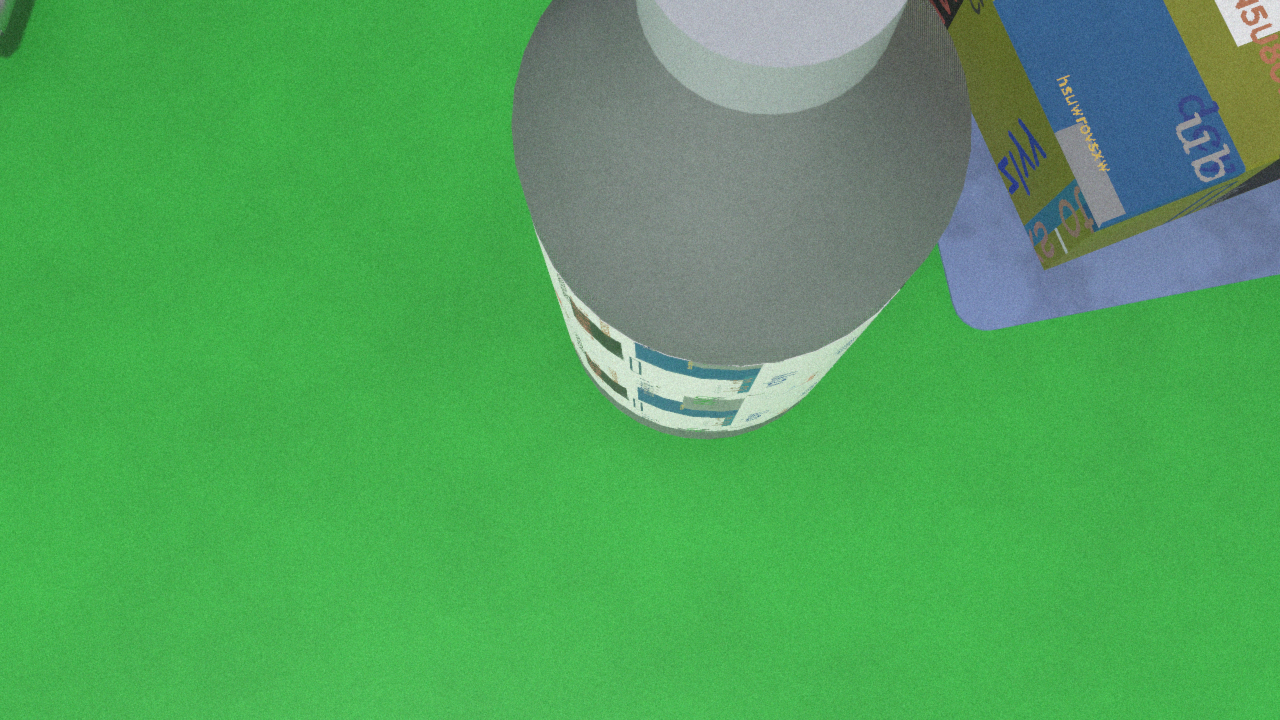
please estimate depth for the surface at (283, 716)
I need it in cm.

28.7 cm.

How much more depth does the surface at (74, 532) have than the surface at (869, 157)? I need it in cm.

13.9 cm.

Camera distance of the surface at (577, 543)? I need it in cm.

29.3 cm.

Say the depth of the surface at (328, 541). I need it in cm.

29.3 cm.

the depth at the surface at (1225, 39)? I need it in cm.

27.1 cm.

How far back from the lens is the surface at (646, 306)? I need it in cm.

17.3 cm.

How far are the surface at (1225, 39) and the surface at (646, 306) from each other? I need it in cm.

17.1 cm.

